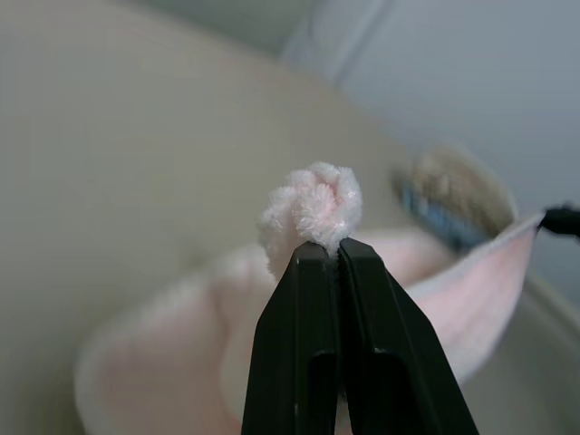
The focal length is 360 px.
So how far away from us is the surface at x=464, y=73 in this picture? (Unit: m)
0.836 m
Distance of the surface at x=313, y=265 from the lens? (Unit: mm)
75 mm
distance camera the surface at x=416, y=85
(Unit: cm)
88.5 cm
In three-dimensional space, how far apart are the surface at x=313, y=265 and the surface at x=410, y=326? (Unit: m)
0.022 m
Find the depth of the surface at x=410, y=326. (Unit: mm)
65 mm
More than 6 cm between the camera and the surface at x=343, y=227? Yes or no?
yes
